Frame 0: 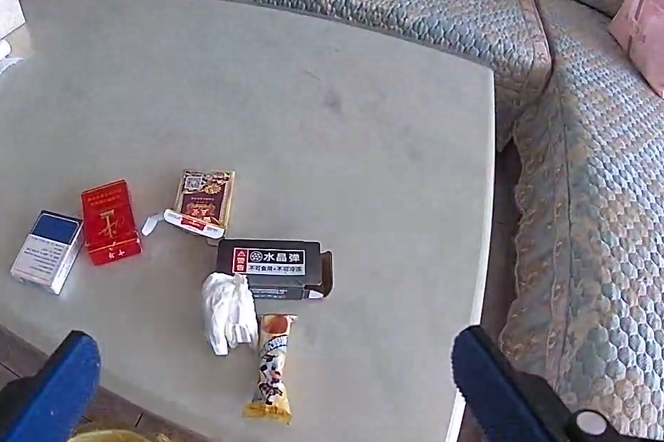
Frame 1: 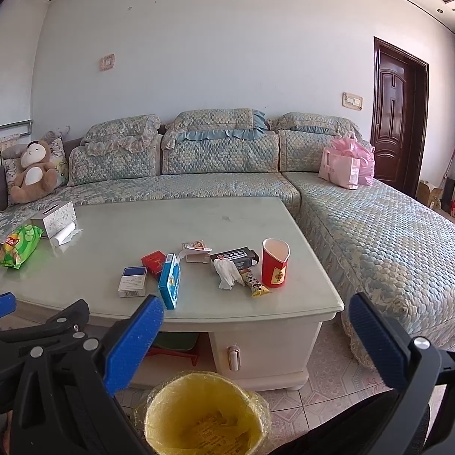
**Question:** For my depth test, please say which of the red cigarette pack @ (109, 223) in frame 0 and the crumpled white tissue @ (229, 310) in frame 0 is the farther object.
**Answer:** the red cigarette pack

